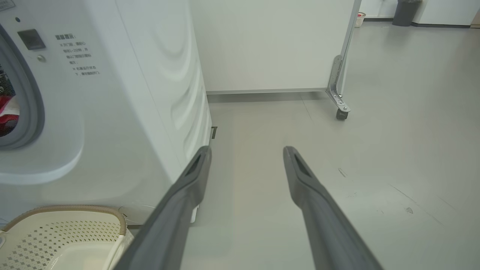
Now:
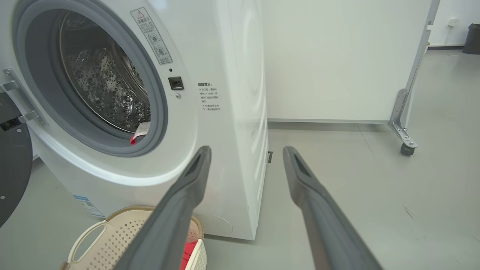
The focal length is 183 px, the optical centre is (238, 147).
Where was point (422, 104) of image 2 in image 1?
[356, 72]
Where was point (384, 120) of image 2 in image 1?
[323, 87]
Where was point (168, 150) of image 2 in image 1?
[57, 135]
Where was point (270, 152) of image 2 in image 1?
[213, 127]
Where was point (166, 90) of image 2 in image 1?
[22, 51]
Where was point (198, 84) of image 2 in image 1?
[57, 37]
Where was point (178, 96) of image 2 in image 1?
[41, 58]
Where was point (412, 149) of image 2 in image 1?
[346, 113]
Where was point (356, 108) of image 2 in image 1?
[296, 76]
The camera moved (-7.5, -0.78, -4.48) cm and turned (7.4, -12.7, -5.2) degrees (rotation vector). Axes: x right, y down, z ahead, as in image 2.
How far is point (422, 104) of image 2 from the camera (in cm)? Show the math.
Same point in image 1: (356, 72)
Lens distortion: too large to triangulate
Depth by eye ≈ 107.3 cm
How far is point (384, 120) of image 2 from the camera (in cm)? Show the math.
Same point in image 1: (323, 87)
Lens distortion: too large to triangulate
Depth by eye ≈ 84.2 cm
